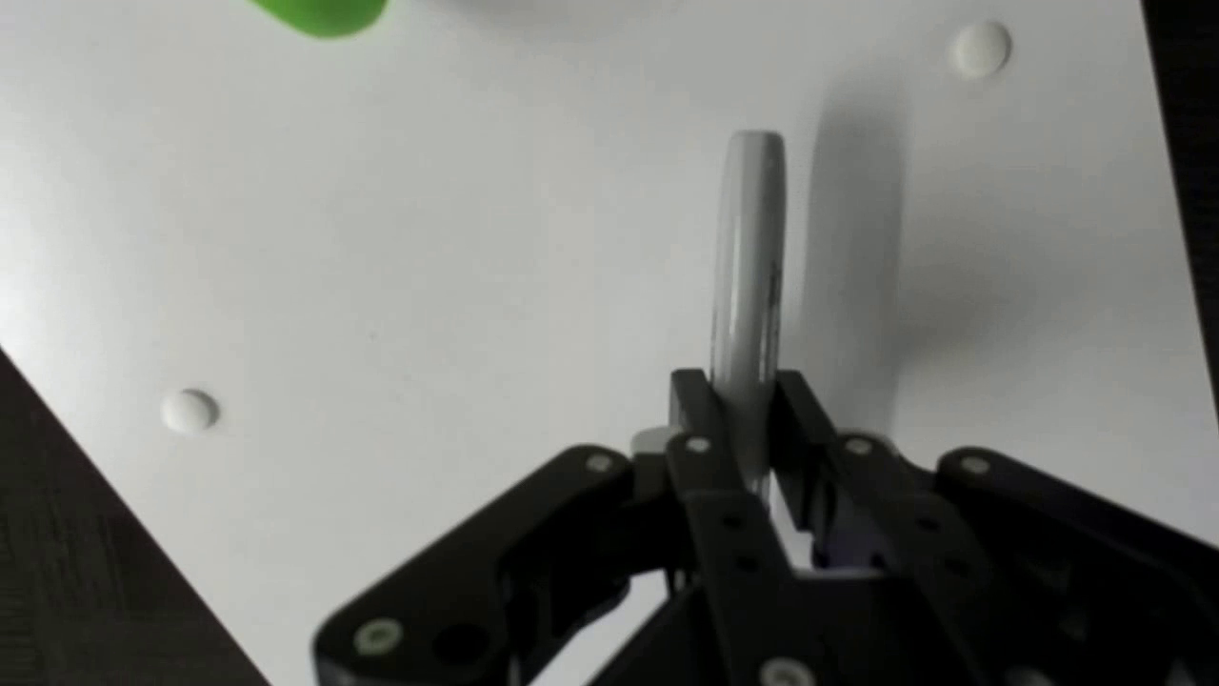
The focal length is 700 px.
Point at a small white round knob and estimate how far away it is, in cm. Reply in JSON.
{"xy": [979, 50], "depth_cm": 16.8}
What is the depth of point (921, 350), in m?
0.193
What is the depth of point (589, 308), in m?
0.187
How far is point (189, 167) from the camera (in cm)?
17.2
